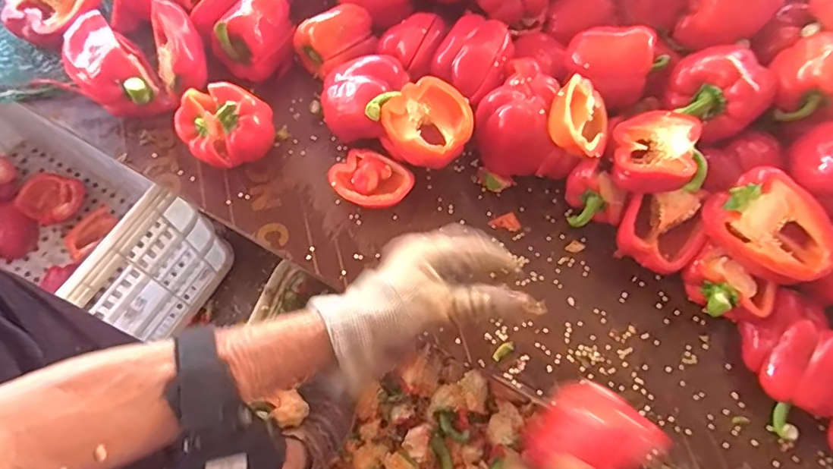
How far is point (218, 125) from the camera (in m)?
0.501
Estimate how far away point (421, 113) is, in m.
0.490
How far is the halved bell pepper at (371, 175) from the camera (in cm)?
54.7
